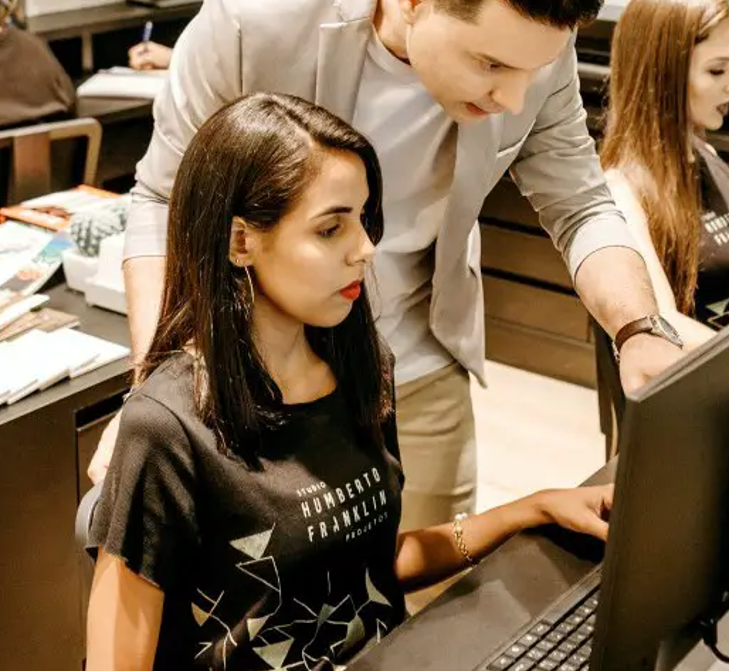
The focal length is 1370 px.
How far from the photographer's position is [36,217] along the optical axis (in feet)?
9.27

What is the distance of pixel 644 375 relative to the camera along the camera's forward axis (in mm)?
1655

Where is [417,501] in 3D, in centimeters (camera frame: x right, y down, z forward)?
(8, 26, 217)

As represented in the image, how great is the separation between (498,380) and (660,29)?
5.81ft

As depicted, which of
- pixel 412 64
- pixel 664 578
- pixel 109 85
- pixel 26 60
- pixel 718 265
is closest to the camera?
pixel 664 578

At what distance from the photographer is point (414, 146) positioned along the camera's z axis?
1873 mm

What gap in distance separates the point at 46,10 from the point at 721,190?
3.08 m

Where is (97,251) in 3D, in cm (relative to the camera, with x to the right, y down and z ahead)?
(-49, -15, 254)

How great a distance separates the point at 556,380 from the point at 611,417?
179 cm

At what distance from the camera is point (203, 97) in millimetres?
1791

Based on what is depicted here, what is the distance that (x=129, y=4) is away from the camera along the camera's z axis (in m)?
5.11

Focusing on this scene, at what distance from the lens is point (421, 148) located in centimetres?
188

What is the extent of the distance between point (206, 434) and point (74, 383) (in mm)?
875

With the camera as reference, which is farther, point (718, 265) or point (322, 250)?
point (718, 265)

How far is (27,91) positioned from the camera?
383 centimetres

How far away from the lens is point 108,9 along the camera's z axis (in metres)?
5.06

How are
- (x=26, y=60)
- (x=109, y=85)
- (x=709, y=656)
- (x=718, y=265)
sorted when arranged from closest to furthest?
(x=709, y=656) → (x=718, y=265) → (x=26, y=60) → (x=109, y=85)

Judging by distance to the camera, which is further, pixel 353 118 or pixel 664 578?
pixel 353 118

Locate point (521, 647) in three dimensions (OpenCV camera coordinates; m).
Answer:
(0.16, 0.31, 1.35)

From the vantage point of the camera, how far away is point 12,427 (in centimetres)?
212

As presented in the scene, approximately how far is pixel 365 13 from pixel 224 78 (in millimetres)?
200

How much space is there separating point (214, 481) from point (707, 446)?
55 cm

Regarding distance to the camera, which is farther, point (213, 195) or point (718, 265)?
point (718, 265)
